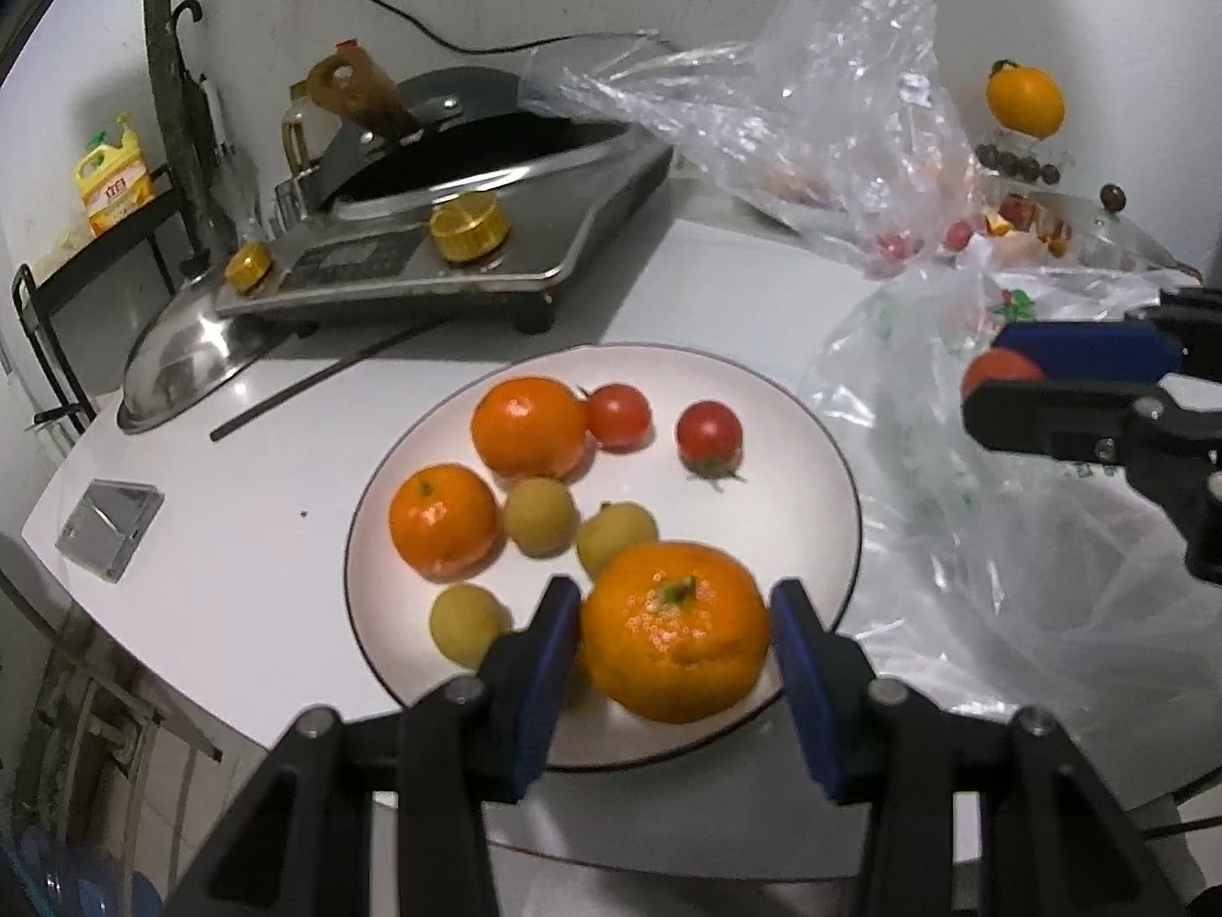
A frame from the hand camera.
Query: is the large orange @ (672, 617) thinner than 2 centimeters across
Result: no
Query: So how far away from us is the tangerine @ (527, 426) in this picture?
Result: The depth of the tangerine @ (527, 426) is 17.8 centimeters.
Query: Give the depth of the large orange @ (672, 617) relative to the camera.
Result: The camera is separated from the large orange @ (672, 617) by 10.2 centimeters.
